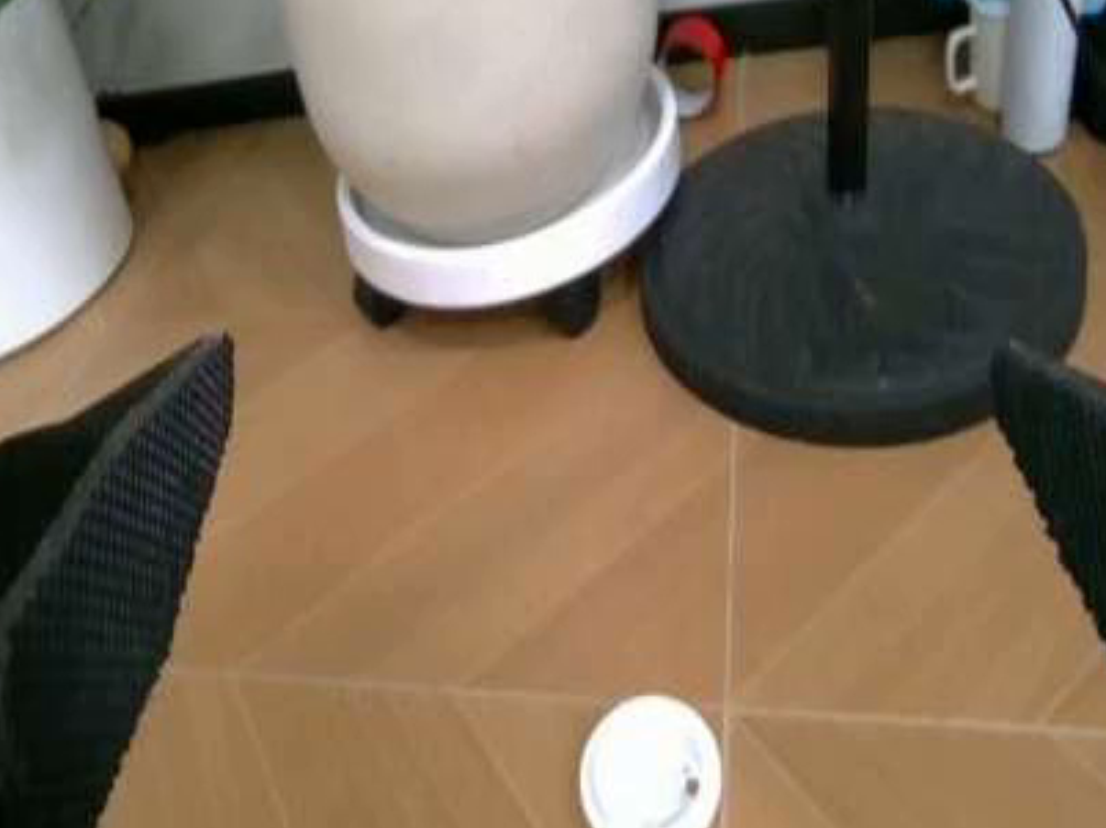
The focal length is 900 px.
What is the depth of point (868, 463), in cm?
75.3
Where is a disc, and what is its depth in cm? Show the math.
Location: (653, 779)
Edges: (579, 781), (722, 781)
Apparent size = 722 - 579 = 143 px
Physical size ≈ 9.6 cm
Depth = focal length × physical size / apparent size = 900 × 9.6 / 143 = 60.4 cm
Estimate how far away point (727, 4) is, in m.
1.26
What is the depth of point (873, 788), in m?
0.58
